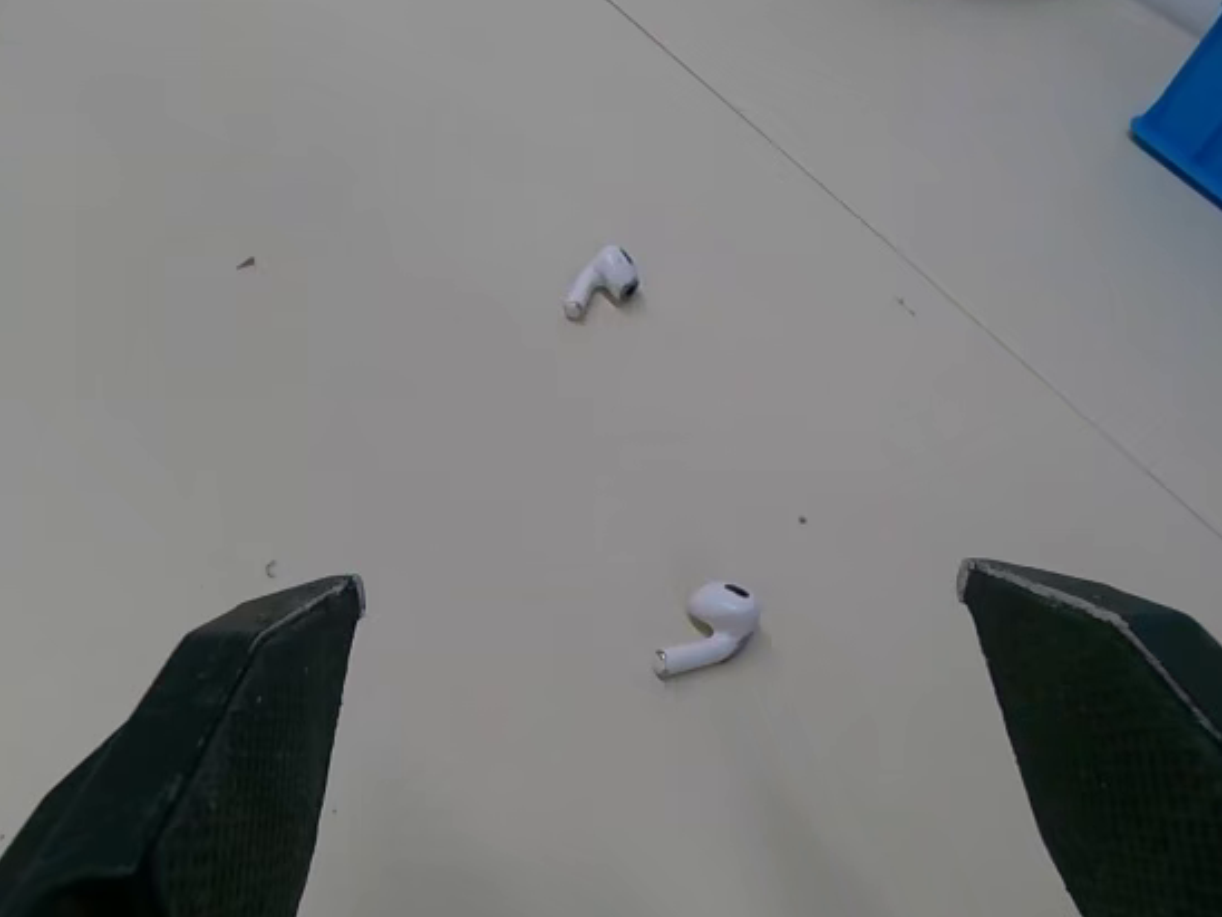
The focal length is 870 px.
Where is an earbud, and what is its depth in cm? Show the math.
Location: (719, 605)
Opposite edges: (686, 673), (739, 588)
Apparent span = sqrt((739 - 686)**2 + (673 - 588)**2) = 100 px
Real span ~ 2.4 cm
Distance from the camera = focal length * real span / apparent span = 870 * 2.4 / 100 = 20.9 cm
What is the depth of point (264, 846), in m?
0.07
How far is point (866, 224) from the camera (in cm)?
35.0
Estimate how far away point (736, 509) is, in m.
0.24
